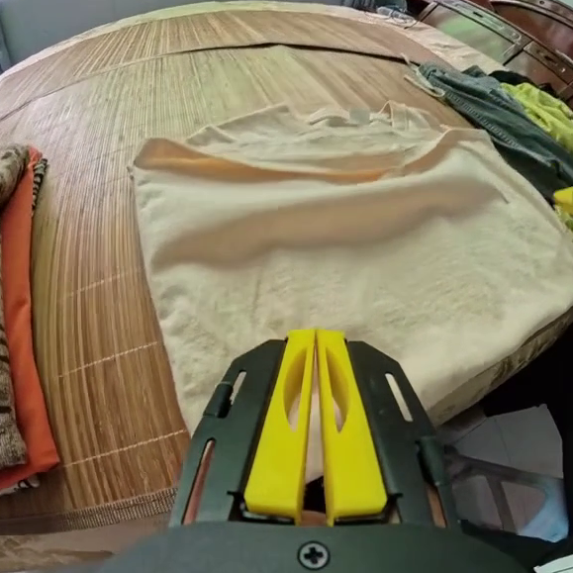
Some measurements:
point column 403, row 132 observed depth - 395mm
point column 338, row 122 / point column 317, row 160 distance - 105mm
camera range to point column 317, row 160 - 331mm
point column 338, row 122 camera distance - 375mm
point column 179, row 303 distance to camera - 209mm
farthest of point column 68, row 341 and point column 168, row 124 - point column 168, row 124
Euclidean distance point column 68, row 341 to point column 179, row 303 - 115mm
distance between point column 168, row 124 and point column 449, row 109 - 612mm
